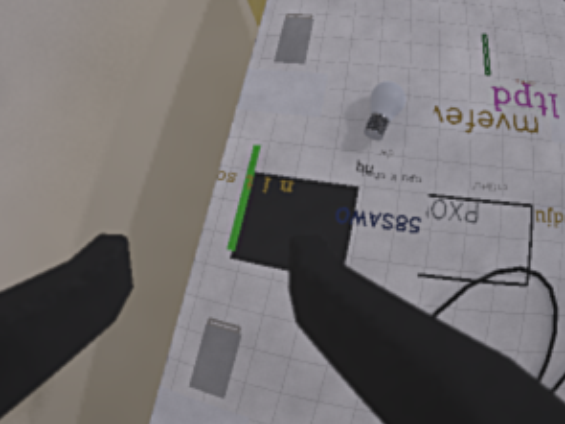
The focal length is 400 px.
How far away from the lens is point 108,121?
1.223 feet

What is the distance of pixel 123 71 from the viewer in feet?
1.236

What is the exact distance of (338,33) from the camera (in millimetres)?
299

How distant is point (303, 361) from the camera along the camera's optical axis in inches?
9.72

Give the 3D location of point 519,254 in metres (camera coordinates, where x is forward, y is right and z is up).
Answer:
(0.234, 0.154, -0.035)

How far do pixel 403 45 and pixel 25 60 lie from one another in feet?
0.983

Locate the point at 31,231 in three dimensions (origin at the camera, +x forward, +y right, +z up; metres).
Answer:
(0.302, -0.213, -0.026)

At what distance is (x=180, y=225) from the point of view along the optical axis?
22.60 inches

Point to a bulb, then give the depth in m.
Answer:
(384, 108), 0.254 m

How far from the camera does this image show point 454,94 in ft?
0.877

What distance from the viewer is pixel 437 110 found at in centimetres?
26.8

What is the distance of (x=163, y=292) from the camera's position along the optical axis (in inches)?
22.03
